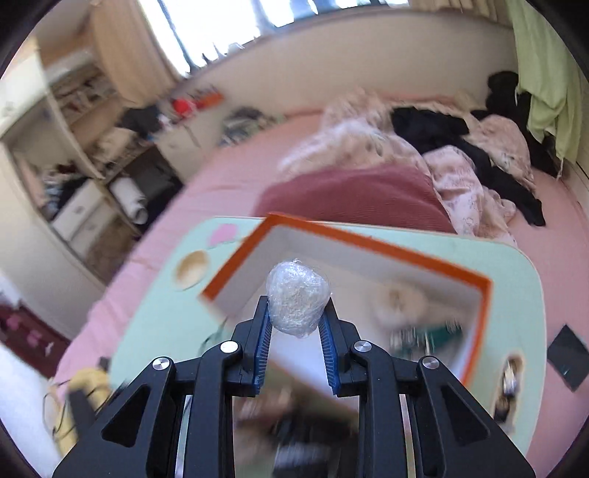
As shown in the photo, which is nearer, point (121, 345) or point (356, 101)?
point (121, 345)

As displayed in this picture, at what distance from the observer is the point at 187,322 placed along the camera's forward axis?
10.08 inches

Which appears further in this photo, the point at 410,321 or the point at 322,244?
the point at 322,244

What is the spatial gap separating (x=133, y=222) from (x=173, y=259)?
112.7 centimetres

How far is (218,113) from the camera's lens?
1.043 meters

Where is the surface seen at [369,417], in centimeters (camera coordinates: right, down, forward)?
(2.0, 4.2, 4.3)

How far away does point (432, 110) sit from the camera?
55.8cm

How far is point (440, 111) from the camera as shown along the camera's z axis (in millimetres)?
545

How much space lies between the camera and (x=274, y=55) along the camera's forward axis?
0.783 meters

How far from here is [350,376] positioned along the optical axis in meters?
0.060

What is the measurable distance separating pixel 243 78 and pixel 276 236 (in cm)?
113.0

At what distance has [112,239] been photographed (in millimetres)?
1246

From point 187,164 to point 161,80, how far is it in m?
0.645

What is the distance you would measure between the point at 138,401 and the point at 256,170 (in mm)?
795

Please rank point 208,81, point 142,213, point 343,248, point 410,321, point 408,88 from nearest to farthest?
point 410,321
point 343,248
point 408,88
point 208,81
point 142,213

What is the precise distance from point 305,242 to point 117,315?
68.5cm

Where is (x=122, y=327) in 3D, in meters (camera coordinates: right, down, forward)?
(-0.503, 0.233, 0.509)

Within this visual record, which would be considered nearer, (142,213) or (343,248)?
(343,248)

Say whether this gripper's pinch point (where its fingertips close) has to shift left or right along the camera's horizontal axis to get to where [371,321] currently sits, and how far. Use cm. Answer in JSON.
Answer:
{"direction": "right", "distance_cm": 7.0}

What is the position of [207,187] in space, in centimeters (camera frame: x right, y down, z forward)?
(-33.5, -24.5, 84.3)

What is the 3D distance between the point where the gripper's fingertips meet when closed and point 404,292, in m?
0.111

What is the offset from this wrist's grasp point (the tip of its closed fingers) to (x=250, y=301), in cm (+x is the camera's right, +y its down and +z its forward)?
(-4.4, 2.0, 10.5)

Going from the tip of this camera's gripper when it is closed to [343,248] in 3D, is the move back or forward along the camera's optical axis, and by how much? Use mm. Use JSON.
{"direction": "forward", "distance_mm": 80}

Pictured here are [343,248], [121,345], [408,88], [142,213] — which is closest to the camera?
[343,248]

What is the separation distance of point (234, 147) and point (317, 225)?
1000 mm

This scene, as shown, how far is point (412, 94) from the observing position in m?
0.704

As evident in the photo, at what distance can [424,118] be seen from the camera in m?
0.539
